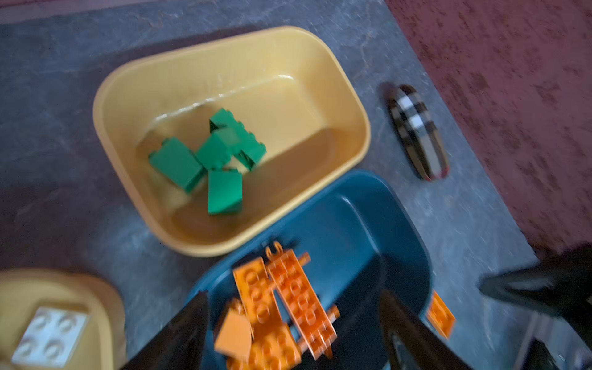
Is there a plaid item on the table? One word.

Yes

Figure out the length of the plaid case at pixel (416, 131). No need to be exact.

~0.15 meters

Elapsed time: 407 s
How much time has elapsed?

The elapsed time is 407 seconds.

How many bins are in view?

There are three bins in view.

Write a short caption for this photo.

Toy bricks are sorted by colour into plastic bins on a dark tabletop.

